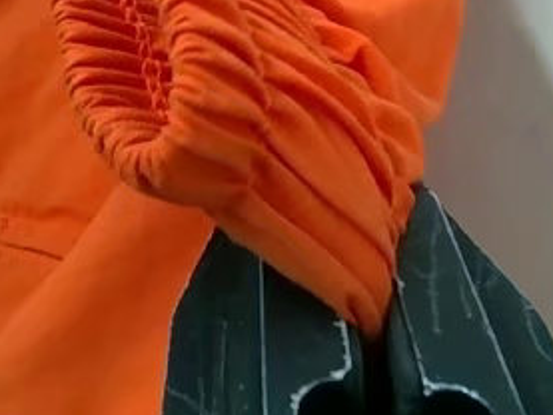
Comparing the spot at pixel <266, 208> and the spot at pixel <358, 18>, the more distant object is the spot at pixel <358, 18>.
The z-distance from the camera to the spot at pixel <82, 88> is 6.9cm.
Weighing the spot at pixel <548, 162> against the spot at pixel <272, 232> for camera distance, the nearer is the spot at pixel <272, 232>.
